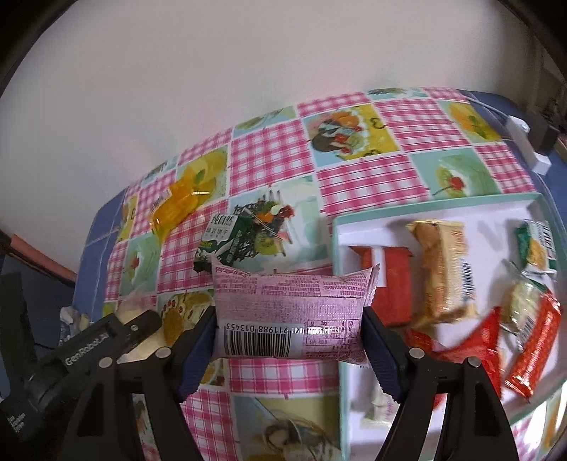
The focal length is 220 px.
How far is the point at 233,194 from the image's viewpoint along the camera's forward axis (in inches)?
11.59

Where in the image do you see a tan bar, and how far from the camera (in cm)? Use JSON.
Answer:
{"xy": [439, 270], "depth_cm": 13.6}

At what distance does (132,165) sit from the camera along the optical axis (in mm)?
403

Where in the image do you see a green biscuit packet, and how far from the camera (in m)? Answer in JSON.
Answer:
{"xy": [223, 241], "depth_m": 0.233}

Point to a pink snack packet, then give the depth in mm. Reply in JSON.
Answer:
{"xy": [291, 312], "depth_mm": 103}

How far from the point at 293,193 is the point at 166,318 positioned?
0.233 m

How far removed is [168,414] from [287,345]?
0.218 feet

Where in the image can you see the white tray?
[489, 209]

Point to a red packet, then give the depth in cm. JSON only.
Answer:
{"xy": [393, 280], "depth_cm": 16.0}

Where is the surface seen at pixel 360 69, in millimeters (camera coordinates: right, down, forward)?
(127, -311, 264)

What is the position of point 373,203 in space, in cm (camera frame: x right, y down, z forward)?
(9.5, -5.1, 22.3)

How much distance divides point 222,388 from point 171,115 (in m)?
0.452

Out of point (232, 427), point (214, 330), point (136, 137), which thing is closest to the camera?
point (214, 330)

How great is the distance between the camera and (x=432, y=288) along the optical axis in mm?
137

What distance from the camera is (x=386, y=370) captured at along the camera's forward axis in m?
0.070

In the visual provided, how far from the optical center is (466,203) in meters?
0.164

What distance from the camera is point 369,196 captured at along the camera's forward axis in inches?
8.98

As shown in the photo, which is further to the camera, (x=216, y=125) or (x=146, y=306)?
(x=216, y=125)

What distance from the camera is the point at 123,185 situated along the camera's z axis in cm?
45.7

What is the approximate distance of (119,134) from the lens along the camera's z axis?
32.1 cm

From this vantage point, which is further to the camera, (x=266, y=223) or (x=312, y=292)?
(x=266, y=223)

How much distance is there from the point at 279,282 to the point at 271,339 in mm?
29

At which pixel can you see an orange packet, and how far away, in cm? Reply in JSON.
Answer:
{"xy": [181, 206], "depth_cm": 28.7}
